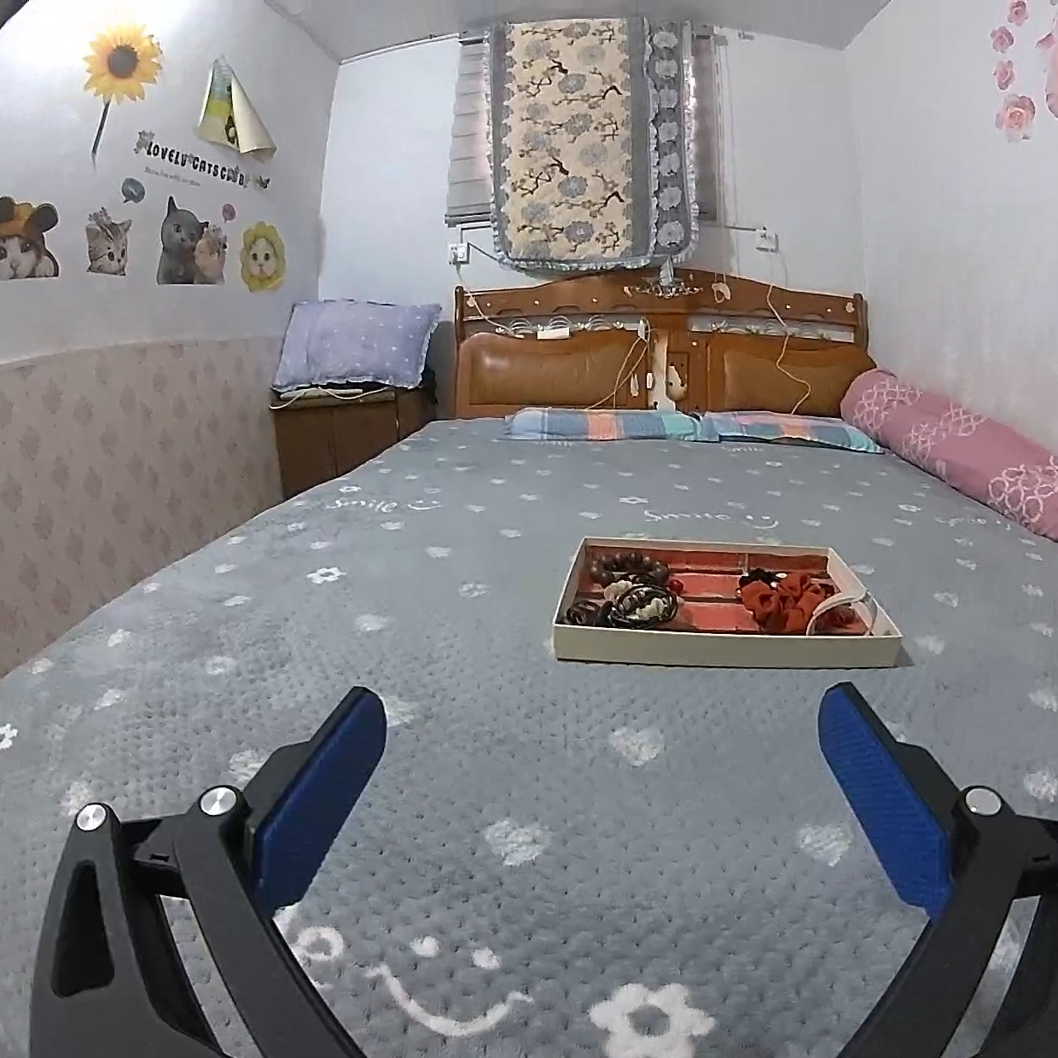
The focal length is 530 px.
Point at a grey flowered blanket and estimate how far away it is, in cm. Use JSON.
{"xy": [591, 109], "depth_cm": 171.2}
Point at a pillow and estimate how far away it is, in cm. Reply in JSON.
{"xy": [535, 421], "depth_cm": 168.6}
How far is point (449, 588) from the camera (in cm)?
60.2
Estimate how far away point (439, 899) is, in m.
0.223
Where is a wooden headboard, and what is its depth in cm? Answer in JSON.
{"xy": [606, 363], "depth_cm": 200.6}
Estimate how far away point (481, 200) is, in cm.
189.8
